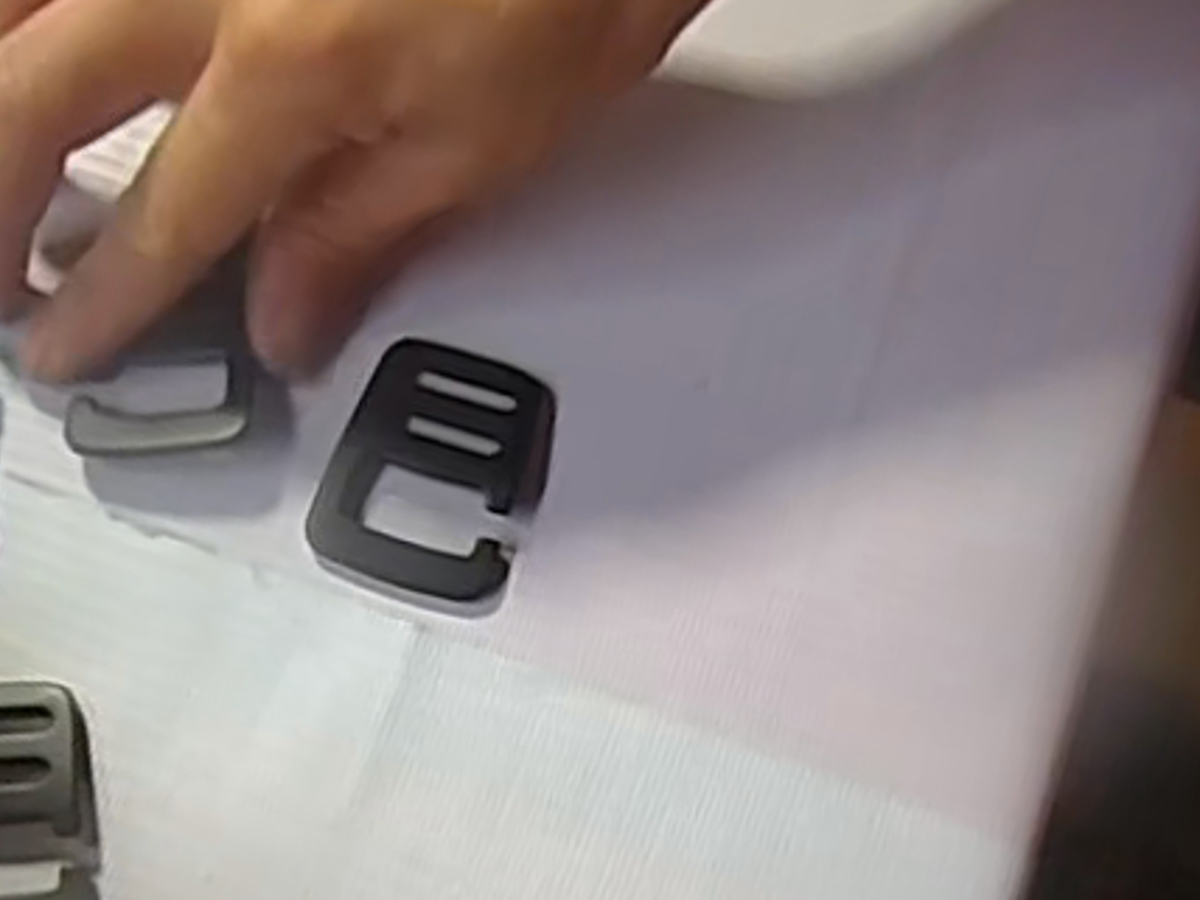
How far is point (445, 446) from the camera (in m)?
0.274
